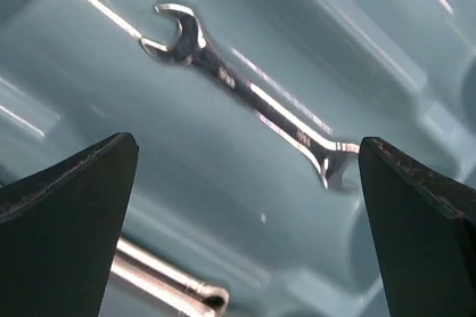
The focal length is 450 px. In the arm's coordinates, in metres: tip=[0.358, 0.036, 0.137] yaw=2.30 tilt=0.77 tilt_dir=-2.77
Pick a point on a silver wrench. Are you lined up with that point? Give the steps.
Silver wrench: at (191, 49)
Going straight down, the gripper lands at: (192, 91)
Offset right in the image ≈ 0.001 m
Offset up in the image ≈ 0.023 m
Image right, in the arm's axes = (cos(yaw), sin(yaw)) = (cos(2.30), sin(2.30)) = (-0.666, 0.746)
Image up, in the arm's axes = (-sin(yaw), cos(yaw)) = (-0.746, -0.666)
Move = offset right × image right + offset up × image up = 0.001 × (-0.666, 0.746) + 0.023 × (-0.746, -0.666) = (-0.018, -0.015) m
Target = tip + move = (0.358, 0.036) + (-0.018, -0.015) = (0.340, 0.021) m
Length of the move = √((-0.018)² + (-0.015)²) = 0.023 m
Lined up (within 0.02 m)? 0.023 ≥ 0.02, so no
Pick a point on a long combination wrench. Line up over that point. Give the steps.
Long combination wrench: at (198, 302)
Going straight down, the gripper lands at: (192, 91)
Offset right in the image ≈ 0.000 m
Offset up in the image ≈ -0.133 m
Image right, in the arm's axes = (cos(yaw), sin(yaw)) = (cos(2.30), sin(2.30)) = (-0.666, 0.746)
Image up, in the arm's axes = (-sin(yaw), cos(yaw)) = (-0.746, -0.666)
Move = offset right × image right + offset up × image up = 0.000 × (-0.666, 0.746) + (-0.133) × (-0.746, -0.666) = (0.099, 0.089) m
Target = tip + move = (0.358, 0.036) + (0.099, 0.089) = (0.457, 0.125) m
Length of the move = √(0.099² + 0.089²) = 0.133 m
Lined up before moving (within 0.02 m)? 0.133 ≥ 0.02, so no
